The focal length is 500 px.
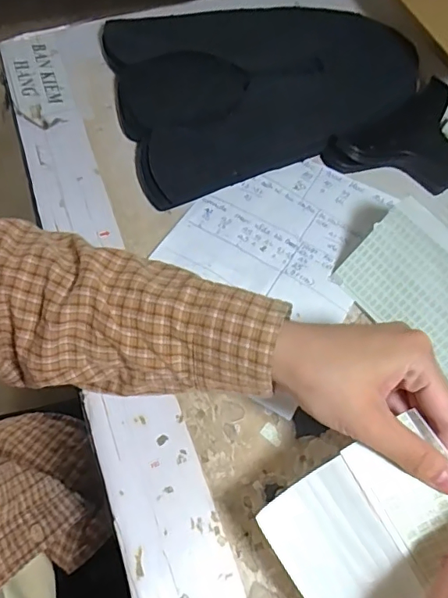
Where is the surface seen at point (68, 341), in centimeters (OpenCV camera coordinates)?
(-9.5, 2.6, 30.2)

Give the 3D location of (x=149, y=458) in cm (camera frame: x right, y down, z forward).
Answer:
(-4.8, 10.1, 32.0)

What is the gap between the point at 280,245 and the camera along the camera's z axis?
398mm

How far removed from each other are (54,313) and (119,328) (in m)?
0.040

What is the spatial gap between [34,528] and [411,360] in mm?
255

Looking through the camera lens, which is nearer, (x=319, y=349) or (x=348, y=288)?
(x=319, y=349)

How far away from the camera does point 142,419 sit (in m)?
0.333

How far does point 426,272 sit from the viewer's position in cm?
34.6

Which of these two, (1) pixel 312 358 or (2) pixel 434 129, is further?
(2) pixel 434 129

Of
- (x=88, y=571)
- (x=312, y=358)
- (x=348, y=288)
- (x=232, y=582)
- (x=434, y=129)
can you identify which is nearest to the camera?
(x=312, y=358)

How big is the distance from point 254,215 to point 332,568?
251 mm

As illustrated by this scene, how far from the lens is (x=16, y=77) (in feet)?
1.467

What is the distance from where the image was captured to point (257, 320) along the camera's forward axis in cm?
27.2

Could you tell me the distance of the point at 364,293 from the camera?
1.227ft

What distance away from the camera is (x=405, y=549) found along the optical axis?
0.269 metres

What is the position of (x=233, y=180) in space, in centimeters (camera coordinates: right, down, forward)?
(0.8, -10.0, 41.5)

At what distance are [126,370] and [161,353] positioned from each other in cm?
4.0

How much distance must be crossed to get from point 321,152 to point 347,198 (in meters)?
0.048

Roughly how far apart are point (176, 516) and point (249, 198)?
0.245 metres

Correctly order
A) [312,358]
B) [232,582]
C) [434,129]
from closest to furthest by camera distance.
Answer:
[312,358] < [232,582] < [434,129]

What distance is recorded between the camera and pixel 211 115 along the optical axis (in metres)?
0.433

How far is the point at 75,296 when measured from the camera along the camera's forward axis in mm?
290

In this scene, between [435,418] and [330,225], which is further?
[330,225]
